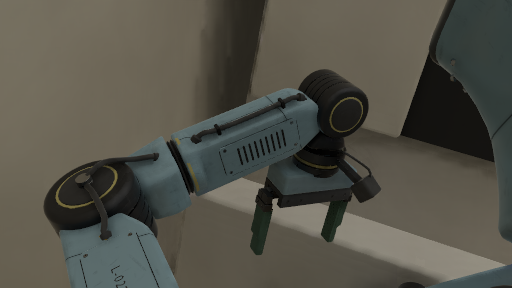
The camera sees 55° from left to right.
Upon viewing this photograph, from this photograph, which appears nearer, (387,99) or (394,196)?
(387,99)

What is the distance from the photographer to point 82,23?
2.554 feet

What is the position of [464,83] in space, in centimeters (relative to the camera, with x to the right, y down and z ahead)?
(17.9, -5.2, 42.0)

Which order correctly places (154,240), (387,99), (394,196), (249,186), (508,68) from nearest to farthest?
(508,68) < (154,240) < (249,186) < (387,99) < (394,196)

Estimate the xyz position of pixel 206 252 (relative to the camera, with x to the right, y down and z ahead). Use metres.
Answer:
(-0.106, 0.231, 1.047)

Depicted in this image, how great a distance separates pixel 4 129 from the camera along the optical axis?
0.68 meters

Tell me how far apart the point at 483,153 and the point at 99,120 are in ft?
2.86

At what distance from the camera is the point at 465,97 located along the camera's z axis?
1132mm

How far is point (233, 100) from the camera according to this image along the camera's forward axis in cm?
175.0

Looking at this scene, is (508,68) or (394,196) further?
(394,196)

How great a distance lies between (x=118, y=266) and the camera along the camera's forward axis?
1.349 feet

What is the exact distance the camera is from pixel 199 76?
4.430 ft

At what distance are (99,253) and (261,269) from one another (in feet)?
2.07

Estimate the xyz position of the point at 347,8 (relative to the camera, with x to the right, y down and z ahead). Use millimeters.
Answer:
(202, -298, 1081)

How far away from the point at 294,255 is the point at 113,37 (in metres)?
0.54

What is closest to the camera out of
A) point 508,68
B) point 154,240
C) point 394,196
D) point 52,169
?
point 508,68

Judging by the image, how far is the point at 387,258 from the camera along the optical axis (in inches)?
36.33

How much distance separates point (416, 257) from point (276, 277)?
282 millimetres

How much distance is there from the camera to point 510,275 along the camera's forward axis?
0.41 m

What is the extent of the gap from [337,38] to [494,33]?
77.7 centimetres

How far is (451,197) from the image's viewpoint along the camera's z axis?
1.29 m

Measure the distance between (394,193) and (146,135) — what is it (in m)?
0.68

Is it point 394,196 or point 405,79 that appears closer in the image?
point 405,79
